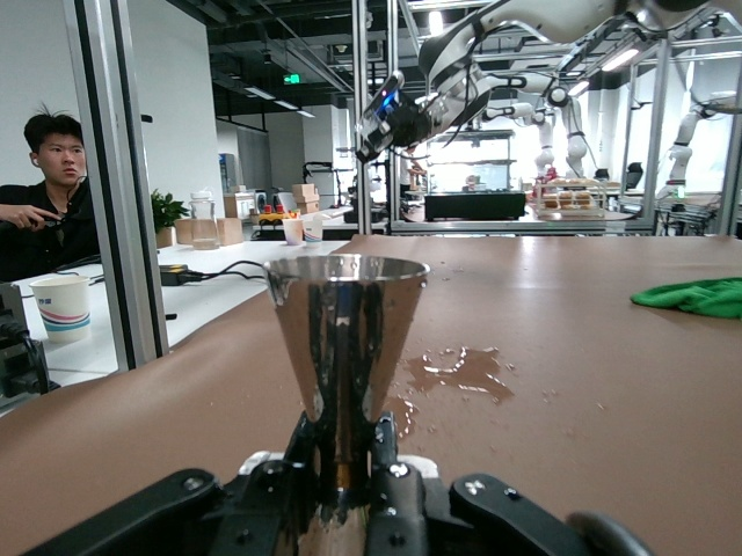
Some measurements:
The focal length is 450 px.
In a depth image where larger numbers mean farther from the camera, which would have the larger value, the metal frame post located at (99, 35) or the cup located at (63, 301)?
the cup

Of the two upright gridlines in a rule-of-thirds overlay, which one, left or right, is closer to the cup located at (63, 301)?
left

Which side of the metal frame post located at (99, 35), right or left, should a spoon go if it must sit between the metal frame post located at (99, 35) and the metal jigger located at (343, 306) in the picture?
right

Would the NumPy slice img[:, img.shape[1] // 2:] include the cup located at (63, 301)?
no

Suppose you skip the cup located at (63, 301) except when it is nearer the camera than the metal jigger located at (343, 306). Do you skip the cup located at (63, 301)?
yes

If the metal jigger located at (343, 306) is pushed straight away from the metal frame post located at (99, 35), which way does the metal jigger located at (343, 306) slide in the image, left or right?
right

